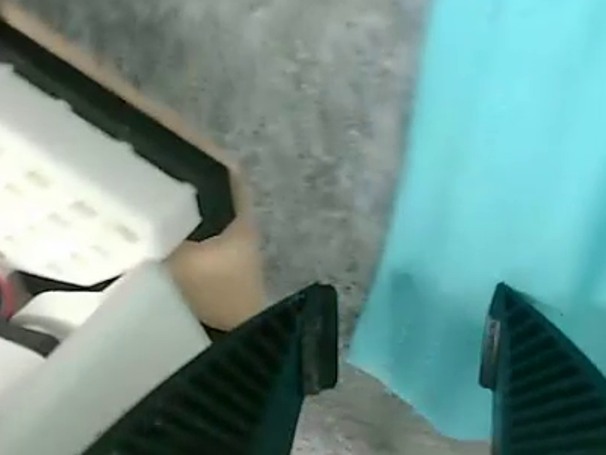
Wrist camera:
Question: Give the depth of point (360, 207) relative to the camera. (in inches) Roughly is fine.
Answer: 6in.

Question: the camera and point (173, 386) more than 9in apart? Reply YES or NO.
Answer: NO.

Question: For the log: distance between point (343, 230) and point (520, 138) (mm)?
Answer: 45mm.

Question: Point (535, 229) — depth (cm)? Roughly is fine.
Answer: 13cm.

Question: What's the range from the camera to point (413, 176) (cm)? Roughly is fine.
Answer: 13cm.

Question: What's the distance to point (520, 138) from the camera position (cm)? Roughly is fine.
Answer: 12cm.

